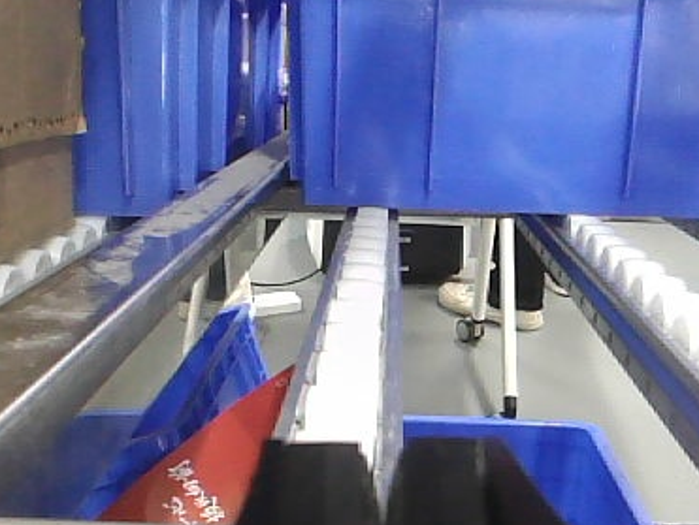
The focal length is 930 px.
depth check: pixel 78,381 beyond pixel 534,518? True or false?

True

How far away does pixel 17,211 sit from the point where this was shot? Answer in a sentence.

It's 53.1 cm away.

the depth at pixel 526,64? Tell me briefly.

62.6 cm, roughly.

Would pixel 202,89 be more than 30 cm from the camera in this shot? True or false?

True

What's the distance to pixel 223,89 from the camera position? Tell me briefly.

Approximately 67.5 cm.

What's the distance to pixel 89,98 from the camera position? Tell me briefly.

About 55.2 cm from the camera.

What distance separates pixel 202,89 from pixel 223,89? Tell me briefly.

Close to 5.8 cm.

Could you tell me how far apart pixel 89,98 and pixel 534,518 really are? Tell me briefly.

~50.2 cm

